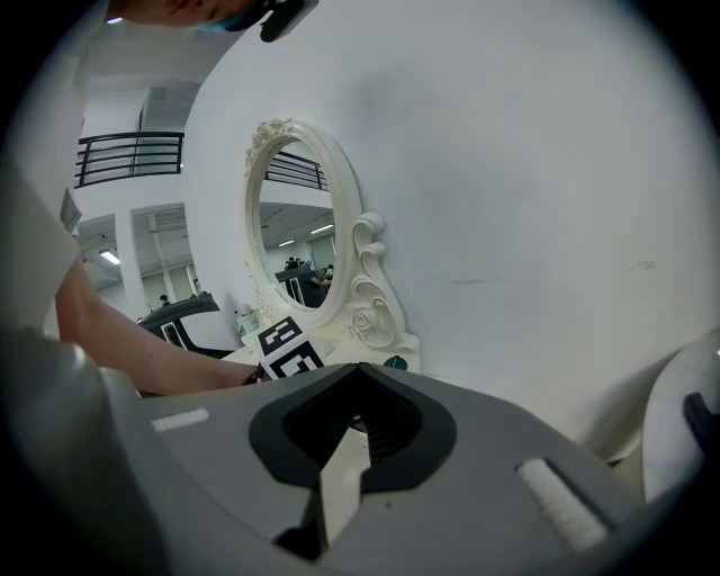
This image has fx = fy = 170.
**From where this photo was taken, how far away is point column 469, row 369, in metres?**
0.341

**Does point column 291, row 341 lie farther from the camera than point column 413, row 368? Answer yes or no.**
No

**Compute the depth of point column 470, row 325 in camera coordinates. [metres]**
0.322

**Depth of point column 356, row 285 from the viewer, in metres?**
0.394

